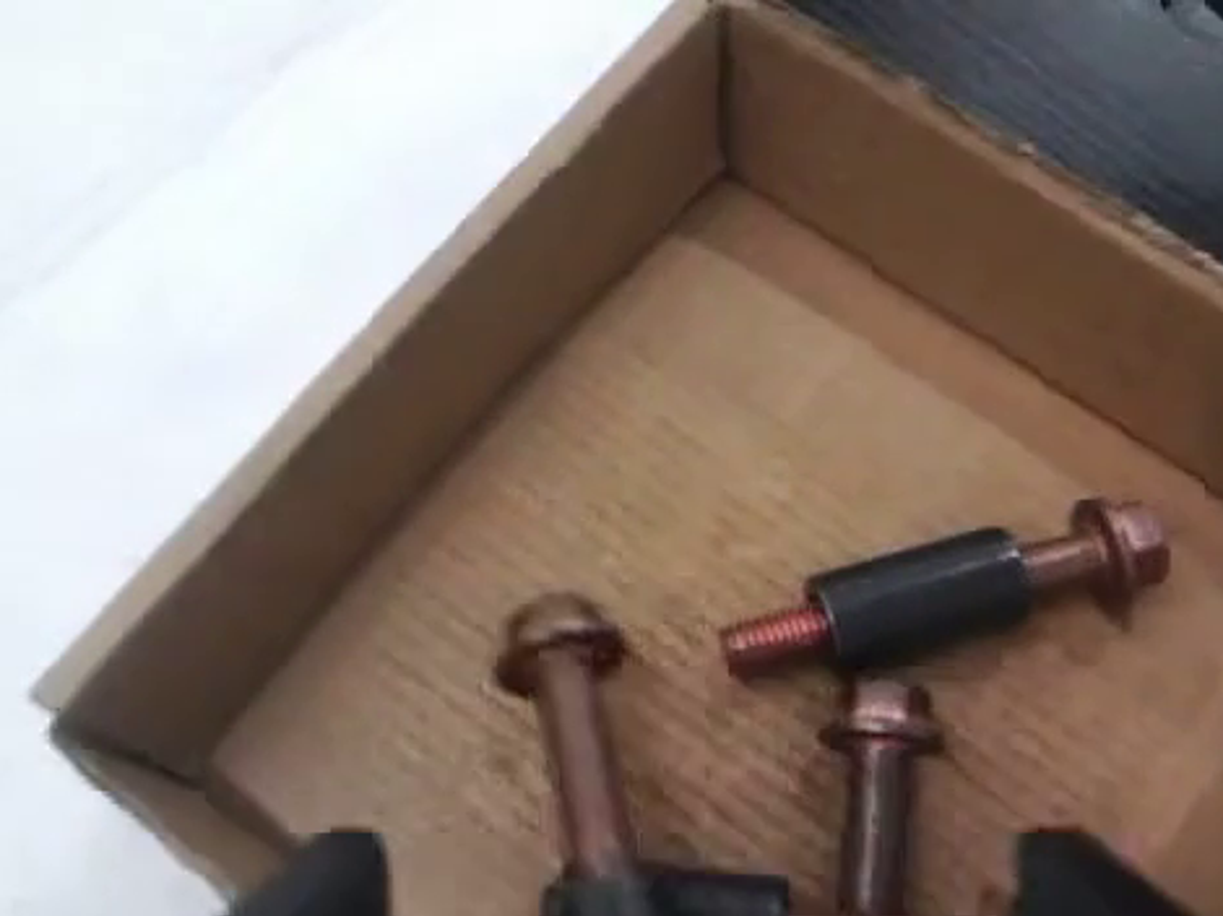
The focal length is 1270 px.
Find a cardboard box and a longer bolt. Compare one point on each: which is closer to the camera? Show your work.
Cardboard box: at (771, 326), depth ≈ 23.6 cm
Longer bolt: at (888, 610), depth ≈ 20.3 cm
Comparison: 20.3 < 23.6
Closer: longer bolt
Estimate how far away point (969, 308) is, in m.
0.231
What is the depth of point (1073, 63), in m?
0.265
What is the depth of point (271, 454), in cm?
18.3
